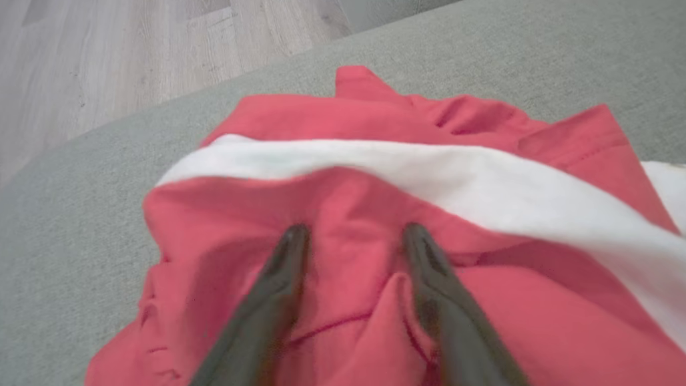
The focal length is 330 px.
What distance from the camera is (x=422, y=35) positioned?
0.243m

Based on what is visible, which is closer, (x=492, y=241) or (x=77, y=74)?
(x=492, y=241)

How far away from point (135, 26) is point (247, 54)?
1.442ft

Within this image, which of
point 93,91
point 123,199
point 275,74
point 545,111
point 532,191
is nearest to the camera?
point 532,191

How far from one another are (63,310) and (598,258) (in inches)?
10.21

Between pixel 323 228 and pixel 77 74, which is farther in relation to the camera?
pixel 77 74

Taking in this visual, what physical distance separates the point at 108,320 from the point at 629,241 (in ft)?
0.761

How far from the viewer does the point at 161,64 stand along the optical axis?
89.0 centimetres

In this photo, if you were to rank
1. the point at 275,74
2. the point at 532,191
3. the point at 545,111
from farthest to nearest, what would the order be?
1. the point at 275,74
2. the point at 545,111
3. the point at 532,191

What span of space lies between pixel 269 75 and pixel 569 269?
0.778 feet

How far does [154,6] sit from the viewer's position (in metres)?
1.037

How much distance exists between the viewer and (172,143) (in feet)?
0.776

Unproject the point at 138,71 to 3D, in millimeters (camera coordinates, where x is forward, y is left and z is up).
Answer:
(893, 547, 326)

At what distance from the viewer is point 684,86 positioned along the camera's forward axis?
0.549 ft

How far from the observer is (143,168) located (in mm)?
228

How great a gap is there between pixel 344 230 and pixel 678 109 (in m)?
0.193

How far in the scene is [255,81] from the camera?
10.23 inches

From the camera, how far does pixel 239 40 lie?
0.880 metres

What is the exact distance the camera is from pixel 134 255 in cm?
19.2

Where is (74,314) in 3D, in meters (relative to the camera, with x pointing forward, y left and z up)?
(0.182, 0.152, -0.069)

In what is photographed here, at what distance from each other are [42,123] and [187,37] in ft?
1.454

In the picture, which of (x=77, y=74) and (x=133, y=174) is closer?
(x=133, y=174)

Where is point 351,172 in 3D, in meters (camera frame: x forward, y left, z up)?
(0.111, -0.003, 0.007)
